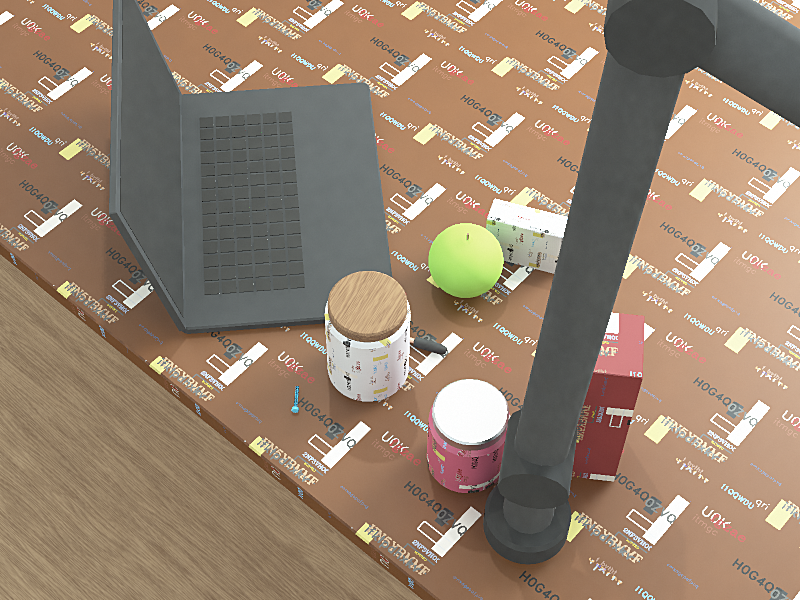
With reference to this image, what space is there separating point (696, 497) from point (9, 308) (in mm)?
1480

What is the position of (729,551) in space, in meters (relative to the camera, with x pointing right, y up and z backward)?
(0.329, -0.251, -1.448)

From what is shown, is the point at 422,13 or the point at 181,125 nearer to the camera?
the point at 181,125

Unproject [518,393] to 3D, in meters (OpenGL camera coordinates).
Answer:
(0.127, -0.100, -1.551)

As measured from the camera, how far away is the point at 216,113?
176.0 centimetres

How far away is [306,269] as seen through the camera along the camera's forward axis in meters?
1.627

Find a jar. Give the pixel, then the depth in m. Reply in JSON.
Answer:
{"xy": [467, 435], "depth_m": 1.404}

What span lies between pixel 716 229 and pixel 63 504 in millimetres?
1199

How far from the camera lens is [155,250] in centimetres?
151.7

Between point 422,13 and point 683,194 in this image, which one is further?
point 422,13

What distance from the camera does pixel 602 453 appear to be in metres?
1.447

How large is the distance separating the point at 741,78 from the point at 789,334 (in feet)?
2.548

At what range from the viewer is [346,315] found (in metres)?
1.452

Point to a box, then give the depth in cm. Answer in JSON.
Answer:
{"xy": [527, 234], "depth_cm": 160.0}

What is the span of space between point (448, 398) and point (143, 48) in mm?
548

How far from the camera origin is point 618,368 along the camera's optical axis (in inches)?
52.42

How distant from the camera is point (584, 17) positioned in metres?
1.879

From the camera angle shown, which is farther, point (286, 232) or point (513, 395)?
point (286, 232)

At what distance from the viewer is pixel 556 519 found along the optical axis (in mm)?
1427
